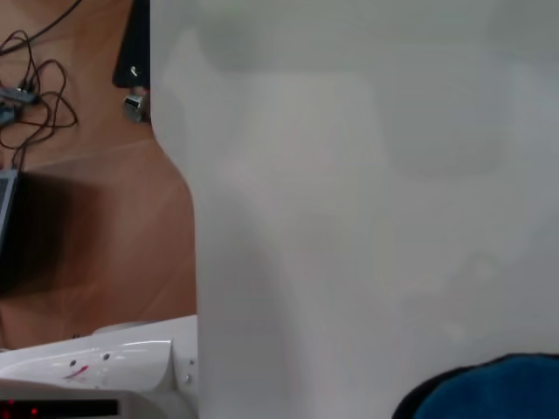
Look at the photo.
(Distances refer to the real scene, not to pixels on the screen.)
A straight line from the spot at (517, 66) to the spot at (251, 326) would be 18.6 cm long.
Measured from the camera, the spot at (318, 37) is 30.1 cm away.
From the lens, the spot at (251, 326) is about 25.7 cm away.
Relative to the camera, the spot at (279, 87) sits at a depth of 29.7 cm.
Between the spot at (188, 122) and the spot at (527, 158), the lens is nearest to the spot at (527, 158).
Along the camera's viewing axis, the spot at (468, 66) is 27.4 cm out.
